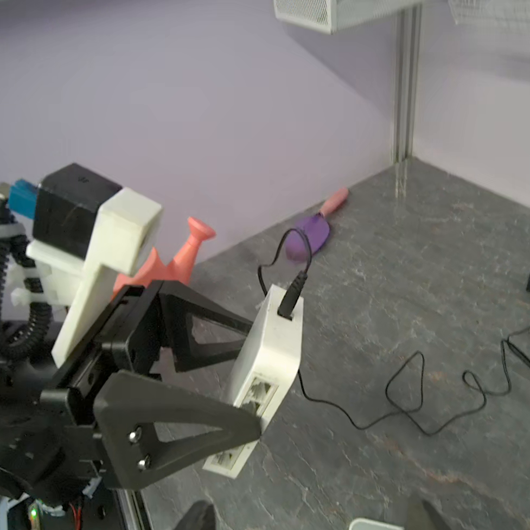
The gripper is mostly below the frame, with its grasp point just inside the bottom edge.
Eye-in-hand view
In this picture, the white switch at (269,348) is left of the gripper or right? Hmm, left.
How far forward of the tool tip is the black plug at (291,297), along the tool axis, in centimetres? The black plug at (291,297) is 13.2 centimetres ahead.
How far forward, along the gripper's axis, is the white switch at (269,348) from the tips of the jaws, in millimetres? Approximately 97 millimetres.
